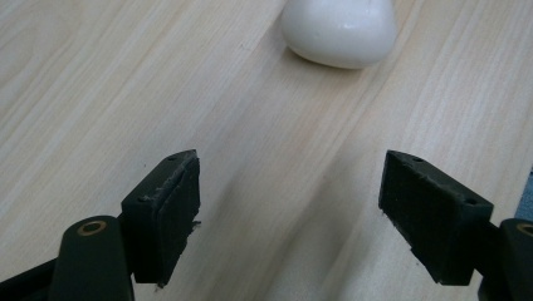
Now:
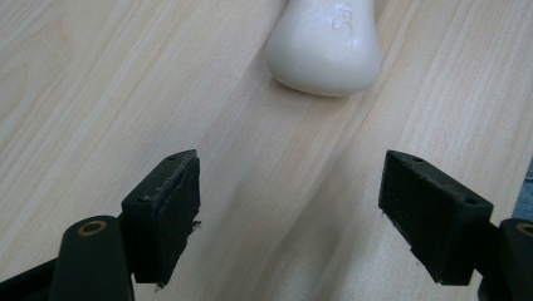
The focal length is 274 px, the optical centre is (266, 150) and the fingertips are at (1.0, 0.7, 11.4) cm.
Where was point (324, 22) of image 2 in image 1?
out of view
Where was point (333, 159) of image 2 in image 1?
[345, 132]
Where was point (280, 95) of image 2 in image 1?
[293, 67]
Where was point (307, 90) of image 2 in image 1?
[321, 61]
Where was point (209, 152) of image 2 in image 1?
[219, 120]
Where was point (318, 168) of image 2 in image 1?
[329, 141]
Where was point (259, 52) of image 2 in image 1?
[273, 24]
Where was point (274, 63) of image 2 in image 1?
[290, 30]
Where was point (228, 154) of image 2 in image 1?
[238, 124]
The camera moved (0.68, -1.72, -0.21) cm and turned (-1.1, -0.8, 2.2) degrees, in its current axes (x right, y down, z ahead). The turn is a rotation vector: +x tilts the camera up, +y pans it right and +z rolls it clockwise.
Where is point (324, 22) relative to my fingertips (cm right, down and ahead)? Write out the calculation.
Same point in image 1: out of view, so can't triangulate
Depth: about 11.4 cm
Right of the camera = (x - centre x) * depth / focal length = (324 - 266) * 11.4 / 274 = 2.4 cm
Down from the camera = (y - centre y) * depth / focal length = (22 - 150) * 11.4 / 274 = -5.3 cm
From the fingertips = (right, down, depth) - fingertips = (2.4, -5.3, 11.4) - (1.0, 0.7, 11.4) = (1.4, -6.0, 0.0) cm
Would closing now pinch that exact spot? no
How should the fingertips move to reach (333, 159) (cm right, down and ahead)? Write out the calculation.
Same point in image 1: (345, 132)
Lens distortion: small
Corrected for the turn = (345, 132) rotated by (1.1, 0.8, -2.2) degrees = (348, 124)
Parallax in y = 124 - 159 = -35 px
Pixels from centre = 124 - 150 = -26 px
Depth = (focal length * move down - pixels from centre * move ahead) / parallax = (274 * (-1.72) - (-26) * (-0.21)) / (-35) = (-471.28 - 5.46) / (-35) = -476.74 / (-35) = 13.6 cm
Right of the camera = (x - centre x) * depth / focal length = (333 - 266) * 13.6 / 274 = 3.3 cm
Down from the camera = (y - centre y) * depth / focal length = (159 - 150) * 13.6 / 274 = 0.4 cm
From the fingertips = (right, down, depth) - fingertips = (3.3, 0.4, 13.6) - (1.0, 0.7, 11.4) = (2.3, -0.3, 2.2) cm
Would closing now pinch that exact spot? no
